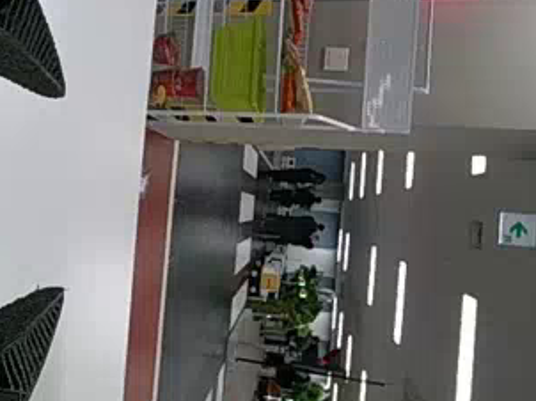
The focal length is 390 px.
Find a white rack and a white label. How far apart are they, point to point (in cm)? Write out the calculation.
White rack: pixel (236, 126), depth ~ 243.0 cm
White label: pixel (519, 224), depth ~ 267.0 cm
Difference across the image ~ 209.5 cm
Depth difference = 267.0 - 243.0 = 24.0 cm
Total distance = sqrt(difference across the image**2 + depth difference**2) = sqrt(209.5**2 + 24.0**2) = 210.9 cm
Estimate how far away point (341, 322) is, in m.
10.967
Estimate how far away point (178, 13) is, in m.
2.267
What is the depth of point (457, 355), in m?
3.935
